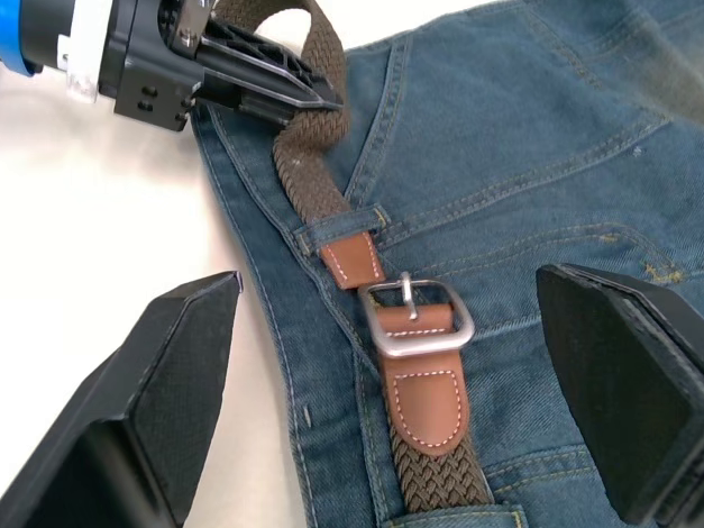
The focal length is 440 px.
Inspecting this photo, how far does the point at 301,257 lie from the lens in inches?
7.87

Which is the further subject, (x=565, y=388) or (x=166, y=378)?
(x=565, y=388)

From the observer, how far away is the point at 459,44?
29.0 cm

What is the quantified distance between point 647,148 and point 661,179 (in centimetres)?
2.3

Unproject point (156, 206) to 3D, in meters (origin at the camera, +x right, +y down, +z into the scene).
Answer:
(-0.098, -0.029, 0.222)

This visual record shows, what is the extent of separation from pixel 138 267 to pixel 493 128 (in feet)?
0.669

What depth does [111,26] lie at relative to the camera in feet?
0.530

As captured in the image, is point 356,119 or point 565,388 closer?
point 565,388

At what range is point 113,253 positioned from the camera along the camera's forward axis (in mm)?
208

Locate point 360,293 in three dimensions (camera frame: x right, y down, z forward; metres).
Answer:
(0.004, 0.013, 0.189)

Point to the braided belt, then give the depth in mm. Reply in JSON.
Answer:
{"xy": [307, 178], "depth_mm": 214}

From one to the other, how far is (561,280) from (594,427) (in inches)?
1.10

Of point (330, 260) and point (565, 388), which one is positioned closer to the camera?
point (565, 388)

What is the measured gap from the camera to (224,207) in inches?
8.24

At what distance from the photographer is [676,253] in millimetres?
221

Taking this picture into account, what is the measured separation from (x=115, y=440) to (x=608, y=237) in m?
0.234

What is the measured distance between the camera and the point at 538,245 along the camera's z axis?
0.217 metres

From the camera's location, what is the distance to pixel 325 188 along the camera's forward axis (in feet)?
0.705
